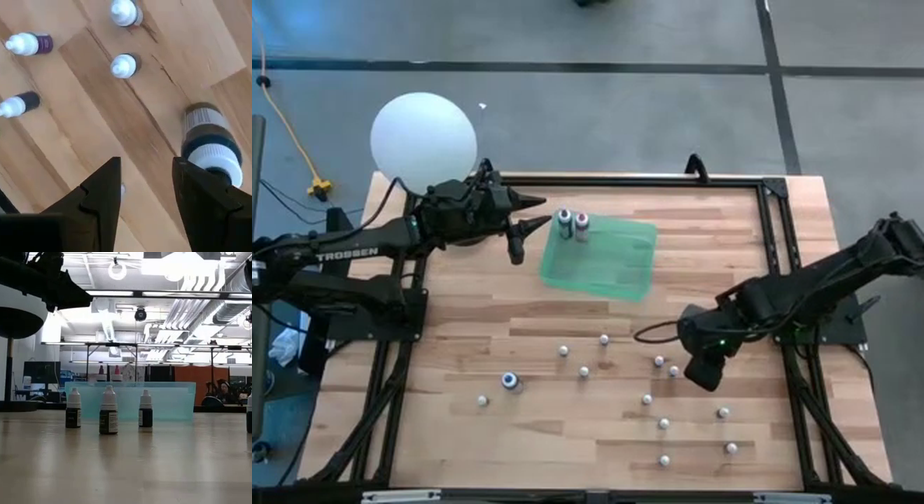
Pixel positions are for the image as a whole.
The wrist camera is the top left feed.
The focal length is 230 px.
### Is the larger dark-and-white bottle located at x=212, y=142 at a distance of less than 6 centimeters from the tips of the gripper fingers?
Yep.

